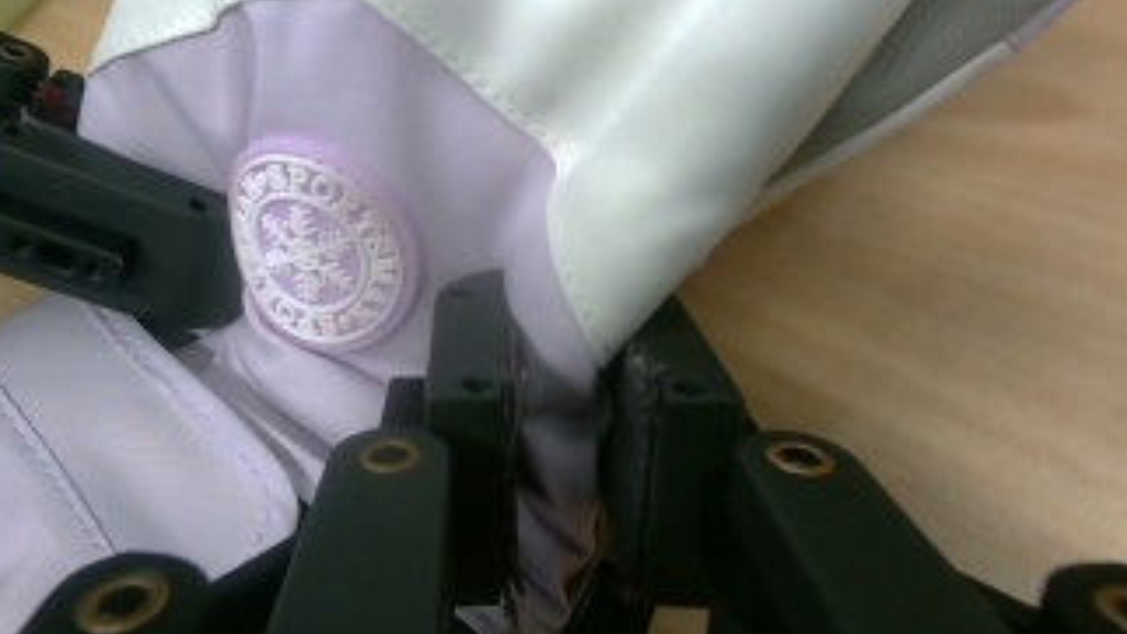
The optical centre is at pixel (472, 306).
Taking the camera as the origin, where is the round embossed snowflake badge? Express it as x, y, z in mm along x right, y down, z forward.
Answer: (-19, -8, 98)
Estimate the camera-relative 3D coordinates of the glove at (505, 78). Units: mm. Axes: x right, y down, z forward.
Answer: (4, -26, 87)
